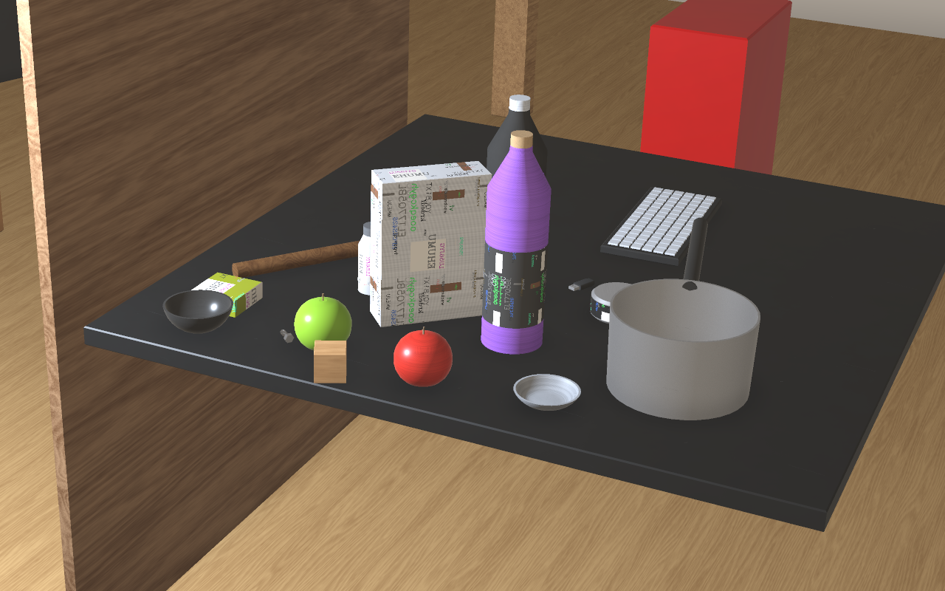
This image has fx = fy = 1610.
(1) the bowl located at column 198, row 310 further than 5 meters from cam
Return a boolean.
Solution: False
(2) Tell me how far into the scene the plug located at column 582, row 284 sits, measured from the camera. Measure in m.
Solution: Around 2.47 meters
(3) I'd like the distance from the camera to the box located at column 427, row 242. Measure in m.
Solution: Around 2.30 meters
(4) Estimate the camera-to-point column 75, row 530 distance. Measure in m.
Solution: Around 2.46 meters
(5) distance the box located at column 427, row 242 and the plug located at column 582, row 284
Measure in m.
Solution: Around 0.30 meters
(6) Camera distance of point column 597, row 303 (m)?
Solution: Around 2.37 meters
